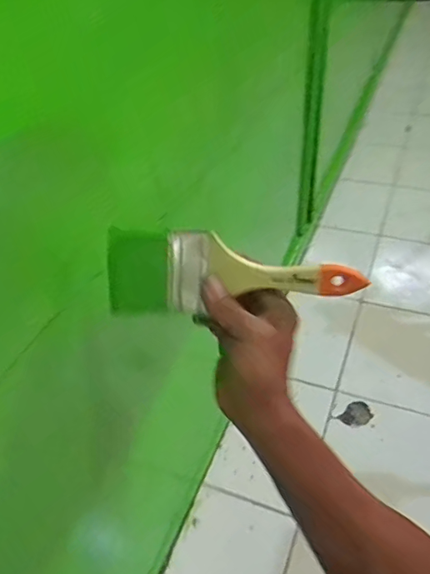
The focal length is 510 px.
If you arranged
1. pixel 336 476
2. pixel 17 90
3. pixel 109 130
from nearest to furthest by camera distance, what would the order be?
1. pixel 336 476
2. pixel 17 90
3. pixel 109 130

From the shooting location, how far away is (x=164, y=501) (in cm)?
89.8

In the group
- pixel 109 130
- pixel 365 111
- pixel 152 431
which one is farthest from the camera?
pixel 365 111

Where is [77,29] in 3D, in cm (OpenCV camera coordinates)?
(-35.6, -66.2, 131.6)

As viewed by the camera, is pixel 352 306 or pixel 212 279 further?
pixel 352 306

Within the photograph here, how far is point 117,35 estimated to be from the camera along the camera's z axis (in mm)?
1320

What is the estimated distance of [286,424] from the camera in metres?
0.394

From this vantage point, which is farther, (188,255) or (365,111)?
(365,111)

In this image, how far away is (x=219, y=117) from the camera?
1.348 meters

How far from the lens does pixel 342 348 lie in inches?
45.66

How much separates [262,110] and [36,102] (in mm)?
583

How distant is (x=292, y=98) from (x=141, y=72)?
0.405 m

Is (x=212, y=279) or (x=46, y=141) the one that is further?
(x=46, y=141)

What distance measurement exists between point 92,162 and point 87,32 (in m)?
0.332

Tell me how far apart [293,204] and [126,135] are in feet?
1.681

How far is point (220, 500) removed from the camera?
0.898 m

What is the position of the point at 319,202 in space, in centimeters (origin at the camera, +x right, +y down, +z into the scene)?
(30.8, -25.0, 153.5)

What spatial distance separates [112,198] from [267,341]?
1.172 metres

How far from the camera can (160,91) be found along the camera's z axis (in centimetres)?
135.5

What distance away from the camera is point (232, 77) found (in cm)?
125.2

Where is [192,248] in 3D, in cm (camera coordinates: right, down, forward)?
(-1.8, -3.1, 40.8)

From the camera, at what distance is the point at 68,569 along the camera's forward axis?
77.5cm

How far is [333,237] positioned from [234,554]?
990mm
